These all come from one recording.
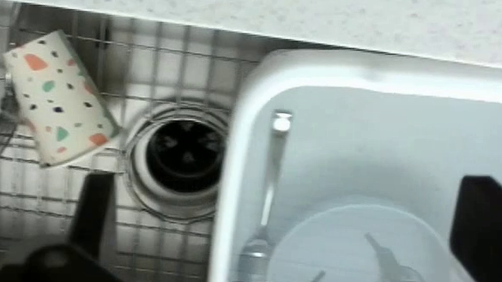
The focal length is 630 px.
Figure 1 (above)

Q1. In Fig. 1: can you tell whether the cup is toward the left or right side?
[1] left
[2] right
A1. 1

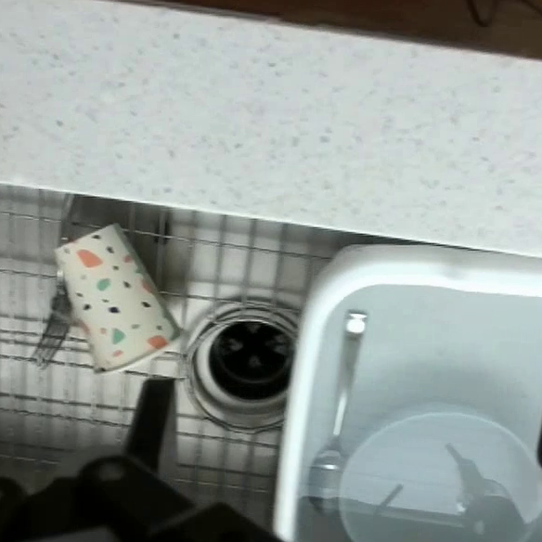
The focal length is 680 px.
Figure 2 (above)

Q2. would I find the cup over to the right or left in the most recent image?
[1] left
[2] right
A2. 1

